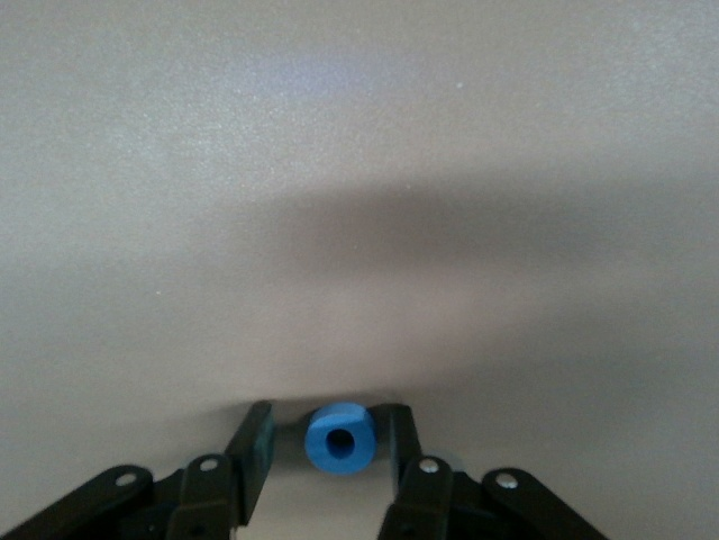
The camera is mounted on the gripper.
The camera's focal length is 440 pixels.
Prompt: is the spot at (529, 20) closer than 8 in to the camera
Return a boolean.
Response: true

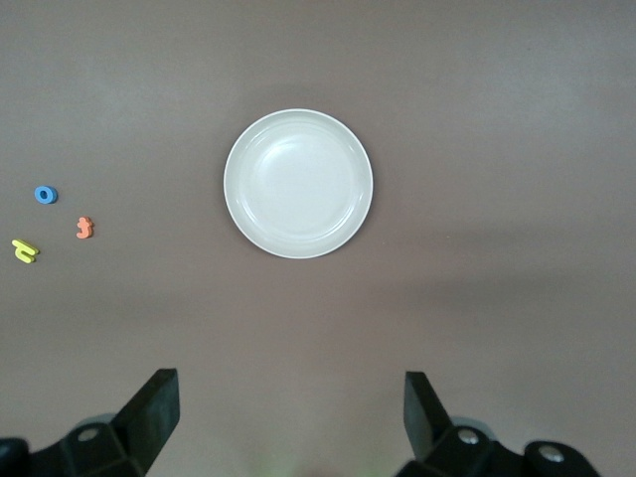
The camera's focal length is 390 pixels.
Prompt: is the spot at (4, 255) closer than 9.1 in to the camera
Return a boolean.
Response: false

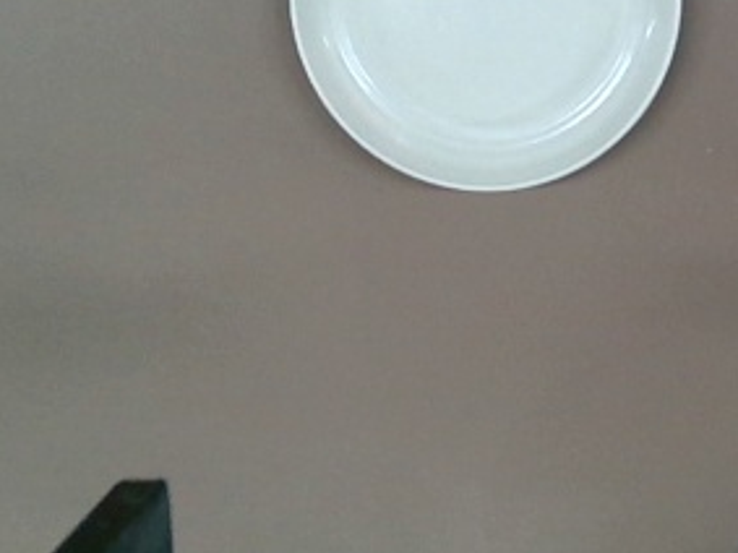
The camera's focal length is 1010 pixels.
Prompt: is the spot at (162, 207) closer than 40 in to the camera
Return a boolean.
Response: true

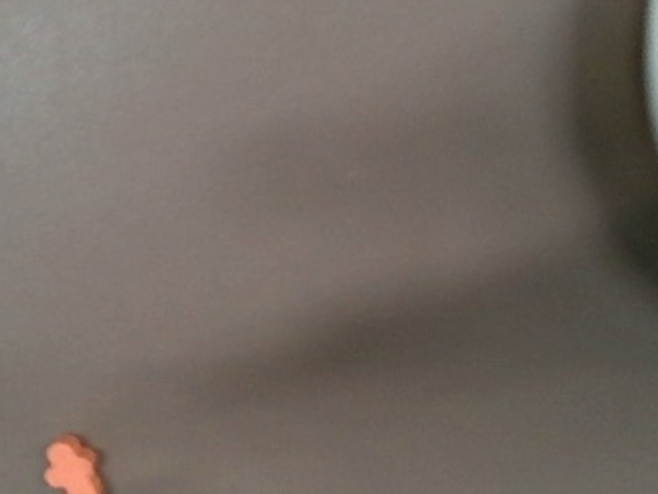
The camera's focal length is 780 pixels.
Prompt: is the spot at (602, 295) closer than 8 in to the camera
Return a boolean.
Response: false

